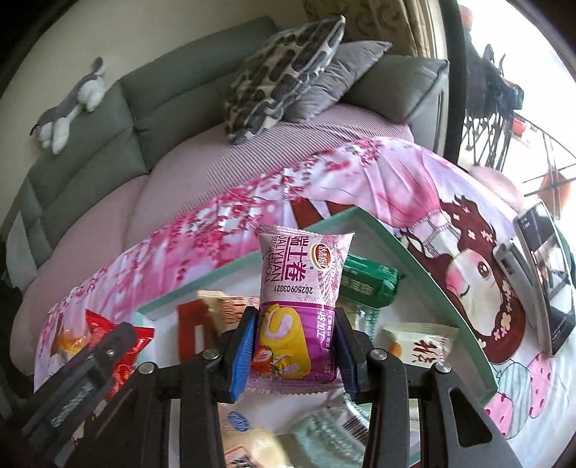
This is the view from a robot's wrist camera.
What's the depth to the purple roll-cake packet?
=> 0.106 m.
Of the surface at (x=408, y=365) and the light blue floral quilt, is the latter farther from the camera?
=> No light blue floral quilt visible.
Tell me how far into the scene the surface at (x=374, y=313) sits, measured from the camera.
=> 0.166 m.
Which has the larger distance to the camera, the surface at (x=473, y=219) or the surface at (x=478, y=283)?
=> The surface at (x=473, y=219).
